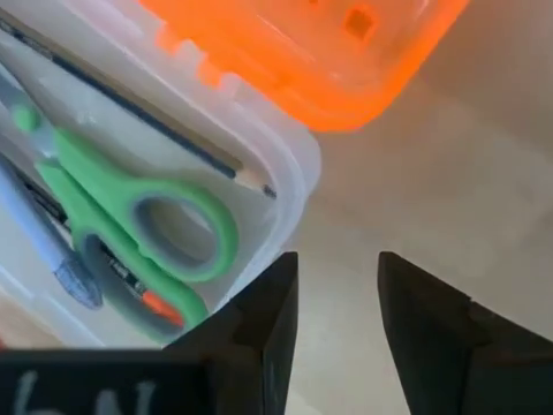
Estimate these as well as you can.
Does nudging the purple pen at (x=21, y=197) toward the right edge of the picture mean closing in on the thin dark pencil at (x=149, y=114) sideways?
yes
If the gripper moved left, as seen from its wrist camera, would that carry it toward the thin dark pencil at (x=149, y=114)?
yes
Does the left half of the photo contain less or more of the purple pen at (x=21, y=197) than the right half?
more
